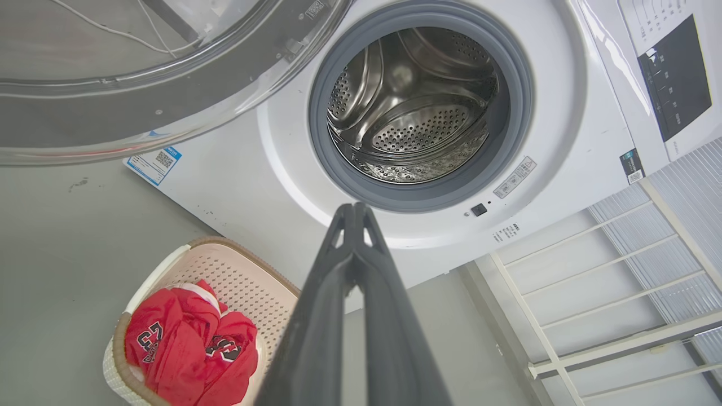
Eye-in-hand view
Q1. Tell me by how much pixel column 622, row 248 is farther from the camera than pixel column 633, row 88. (in meters)
A1. 1.134 metres

Q2. What depth would a depth sensor at the camera report for pixel column 618, row 390, in meters?
A2. 1.449 metres

Q3. Which of pixel column 365, row 140 and pixel column 608, row 65 is the camera farther from?
A3. pixel column 365, row 140

Q4. Estimate how far from the lens pixel column 662, row 244 is. (in meters)
A4. 1.390 metres

Q5. How far away from the viewer does pixel column 216, row 182 sit, in meters?
A5. 0.519 metres

